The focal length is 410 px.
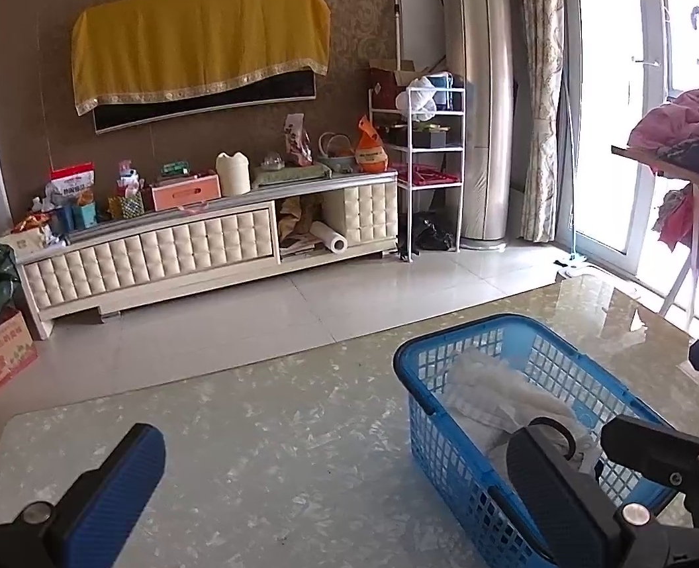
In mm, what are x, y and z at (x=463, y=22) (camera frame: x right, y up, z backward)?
(572, 1305, -1654)

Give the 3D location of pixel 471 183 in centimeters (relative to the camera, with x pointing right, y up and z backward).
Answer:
(63.1, 52.4, -198.6)

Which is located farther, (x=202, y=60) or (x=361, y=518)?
(x=202, y=60)

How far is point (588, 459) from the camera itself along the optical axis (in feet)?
0.956

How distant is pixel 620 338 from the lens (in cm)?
58.8

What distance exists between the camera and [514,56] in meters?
1.854

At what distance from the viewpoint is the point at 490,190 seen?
198.6 cm

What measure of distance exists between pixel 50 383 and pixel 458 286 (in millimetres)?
1698

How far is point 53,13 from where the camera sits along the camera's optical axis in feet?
3.751

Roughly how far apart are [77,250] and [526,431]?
65.98 inches

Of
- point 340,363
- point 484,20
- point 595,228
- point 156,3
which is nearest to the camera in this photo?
point 340,363

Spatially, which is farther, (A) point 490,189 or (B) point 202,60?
(A) point 490,189

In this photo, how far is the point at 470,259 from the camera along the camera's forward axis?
1.997m

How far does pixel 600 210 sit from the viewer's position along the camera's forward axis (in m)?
1.911

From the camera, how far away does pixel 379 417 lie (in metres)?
0.476

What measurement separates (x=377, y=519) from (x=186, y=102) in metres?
1.760

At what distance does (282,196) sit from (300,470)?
137.0cm
